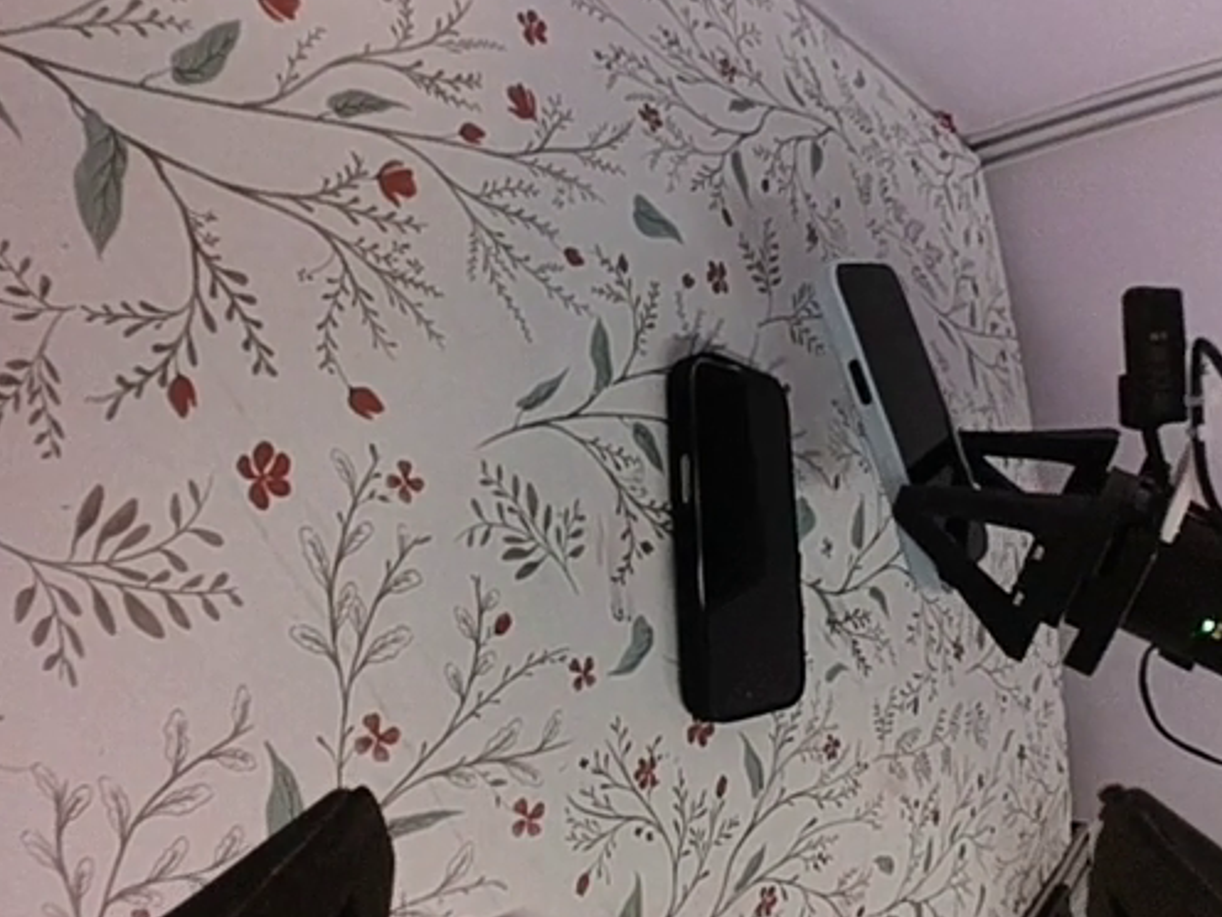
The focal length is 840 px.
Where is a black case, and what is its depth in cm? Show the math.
Pixel: (737, 674)
Endpoints: (726, 359), (744, 716)
Size in the image = √((744 - 726)² + (716 - 359)²) = 357 px
Actual size ≈ 15.0 cm
Distance = focal length · actual size / size in the image = 840 · 15.0 / 357 = 35.3 cm
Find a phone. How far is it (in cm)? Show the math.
Pixel: (732, 484)
Endpoints: (726, 359), (744, 716)
Size in the image = √((744 - 726)² + (716 - 359)²) = 357 px
Actual size ≈ 15.0 cm
Distance = focal length · actual size / size in the image = 840 · 15.0 / 357 = 35.3 cm
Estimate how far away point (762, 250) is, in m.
0.426
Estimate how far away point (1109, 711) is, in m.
0.750
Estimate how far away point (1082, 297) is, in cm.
79.5
